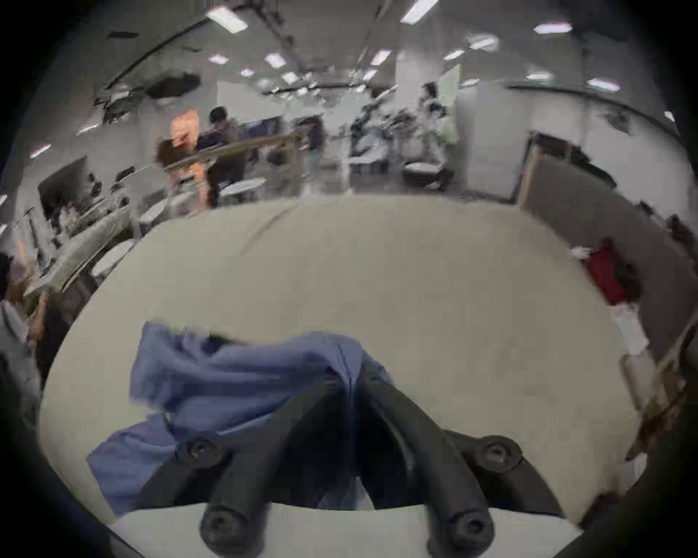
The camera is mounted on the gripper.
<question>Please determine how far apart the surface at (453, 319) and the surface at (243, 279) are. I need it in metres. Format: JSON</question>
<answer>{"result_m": 0.417}</answer>
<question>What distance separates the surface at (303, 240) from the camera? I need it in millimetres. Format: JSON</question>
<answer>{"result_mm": 517}</answer>
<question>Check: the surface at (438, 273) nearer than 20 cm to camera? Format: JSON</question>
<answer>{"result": false}</answer>
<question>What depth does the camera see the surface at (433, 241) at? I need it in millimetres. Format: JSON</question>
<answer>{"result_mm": 520}</answer>
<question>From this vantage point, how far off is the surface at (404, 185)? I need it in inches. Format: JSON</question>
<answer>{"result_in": 107.0}</answer>
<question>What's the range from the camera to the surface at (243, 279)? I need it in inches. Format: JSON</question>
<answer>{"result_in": 15.8}</answer>
